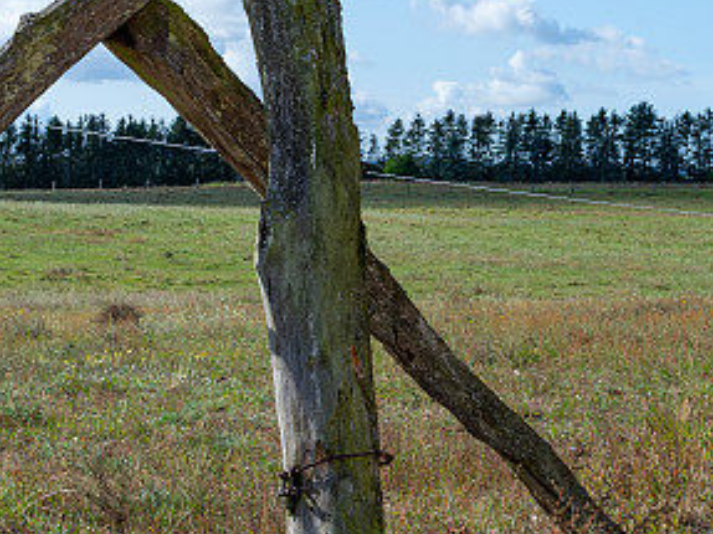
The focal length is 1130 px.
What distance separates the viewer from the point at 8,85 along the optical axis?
4.08m

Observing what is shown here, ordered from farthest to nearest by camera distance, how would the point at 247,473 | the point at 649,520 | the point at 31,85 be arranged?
the point at 247,473 → the point at 649,520 → the point at 31,85

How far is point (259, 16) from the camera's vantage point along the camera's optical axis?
164 inches

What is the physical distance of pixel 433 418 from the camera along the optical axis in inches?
395

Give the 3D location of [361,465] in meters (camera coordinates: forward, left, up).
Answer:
(4.04, -0.03, -0.70)

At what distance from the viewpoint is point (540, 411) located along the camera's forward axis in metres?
10.8

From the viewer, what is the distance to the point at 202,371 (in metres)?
14.4

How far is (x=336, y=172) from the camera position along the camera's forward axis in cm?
410

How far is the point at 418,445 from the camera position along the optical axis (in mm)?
8687

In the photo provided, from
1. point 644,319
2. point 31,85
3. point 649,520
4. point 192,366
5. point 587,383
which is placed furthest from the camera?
point 644,319

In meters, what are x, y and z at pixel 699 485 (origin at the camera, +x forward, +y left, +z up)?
(7.43, -2.33, -1.50)

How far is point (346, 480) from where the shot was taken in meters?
4.01

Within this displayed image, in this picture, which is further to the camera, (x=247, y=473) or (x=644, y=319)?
(x=644, y=319)

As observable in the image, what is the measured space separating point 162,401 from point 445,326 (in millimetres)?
6500

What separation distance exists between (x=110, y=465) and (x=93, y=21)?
539 centimetres

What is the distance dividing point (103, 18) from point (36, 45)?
0.78ft

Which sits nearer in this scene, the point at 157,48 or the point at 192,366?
the point at 157,48

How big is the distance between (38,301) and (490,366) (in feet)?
56.0

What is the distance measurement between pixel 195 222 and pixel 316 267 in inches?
2245

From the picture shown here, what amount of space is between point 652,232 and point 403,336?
55583 mm

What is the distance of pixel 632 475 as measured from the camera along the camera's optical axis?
7680 mm

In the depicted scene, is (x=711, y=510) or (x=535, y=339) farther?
(x=535, y=339)

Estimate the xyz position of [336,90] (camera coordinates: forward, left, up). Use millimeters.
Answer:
(4164, 58, 634)
